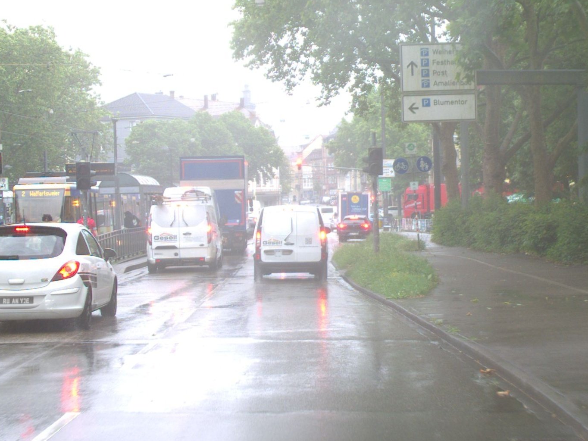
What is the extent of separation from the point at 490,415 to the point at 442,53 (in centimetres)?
885

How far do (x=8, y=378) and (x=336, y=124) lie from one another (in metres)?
18.7

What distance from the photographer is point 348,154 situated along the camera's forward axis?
3615 centimetres

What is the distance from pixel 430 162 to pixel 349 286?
56.8 feet

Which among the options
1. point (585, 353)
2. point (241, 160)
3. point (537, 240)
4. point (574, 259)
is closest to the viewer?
point (585, 353)

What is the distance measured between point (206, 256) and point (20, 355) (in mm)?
22824

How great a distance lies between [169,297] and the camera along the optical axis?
41.2 metres

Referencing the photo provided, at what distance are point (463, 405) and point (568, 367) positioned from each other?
22.4 metres

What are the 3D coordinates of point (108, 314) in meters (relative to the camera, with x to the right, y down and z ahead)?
(-2.34, 1.18, 18.71)

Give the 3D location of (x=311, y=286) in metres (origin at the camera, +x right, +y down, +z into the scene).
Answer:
(0.42, 1.52, 34.13)

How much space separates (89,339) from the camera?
1869cm

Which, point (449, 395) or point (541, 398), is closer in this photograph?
point (541, 398)

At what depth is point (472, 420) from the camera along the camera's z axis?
1414 inches

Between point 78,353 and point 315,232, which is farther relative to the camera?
point 315,232

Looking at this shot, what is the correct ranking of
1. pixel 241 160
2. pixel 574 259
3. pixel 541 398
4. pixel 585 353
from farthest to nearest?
pixel 241 160, pixel 574 259, pixel 585 353, pixel 541 398

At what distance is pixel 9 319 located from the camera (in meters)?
18.6

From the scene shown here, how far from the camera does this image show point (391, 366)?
119 ft

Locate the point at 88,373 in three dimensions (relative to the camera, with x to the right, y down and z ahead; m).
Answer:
(-2.60, 1.92, 18.72)

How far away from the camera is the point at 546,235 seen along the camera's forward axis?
39651 mm

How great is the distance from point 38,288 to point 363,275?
1695cm

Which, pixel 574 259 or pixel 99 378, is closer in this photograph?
pixel 99 378

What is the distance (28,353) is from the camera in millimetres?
18592

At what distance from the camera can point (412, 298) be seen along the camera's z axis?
24023 millimetres
